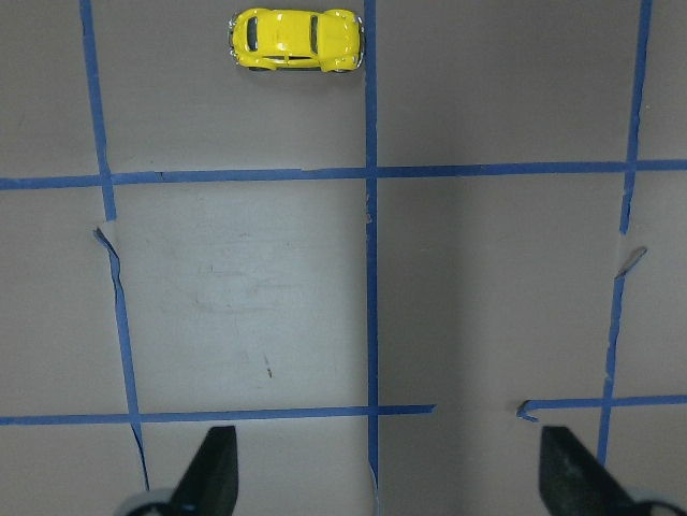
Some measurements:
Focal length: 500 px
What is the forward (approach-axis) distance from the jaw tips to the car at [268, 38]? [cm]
26.6 cm
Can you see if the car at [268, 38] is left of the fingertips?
yes
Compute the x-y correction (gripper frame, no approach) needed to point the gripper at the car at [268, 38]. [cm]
left by 7.7 cm / up by 20.8 cm
